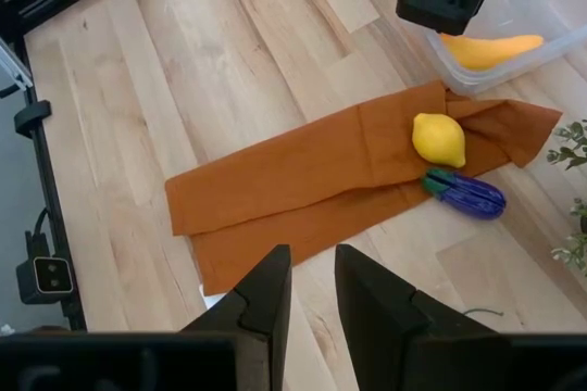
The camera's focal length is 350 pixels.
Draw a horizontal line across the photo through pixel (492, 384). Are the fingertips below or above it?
above
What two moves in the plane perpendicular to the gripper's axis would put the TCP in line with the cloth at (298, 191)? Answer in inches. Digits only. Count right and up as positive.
0.2, -2.7
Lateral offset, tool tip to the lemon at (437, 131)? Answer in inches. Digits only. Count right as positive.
5.2
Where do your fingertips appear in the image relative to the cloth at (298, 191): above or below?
below
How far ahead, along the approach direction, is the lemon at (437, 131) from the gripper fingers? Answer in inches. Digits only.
9.2
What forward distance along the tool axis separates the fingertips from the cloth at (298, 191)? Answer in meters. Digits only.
0.261
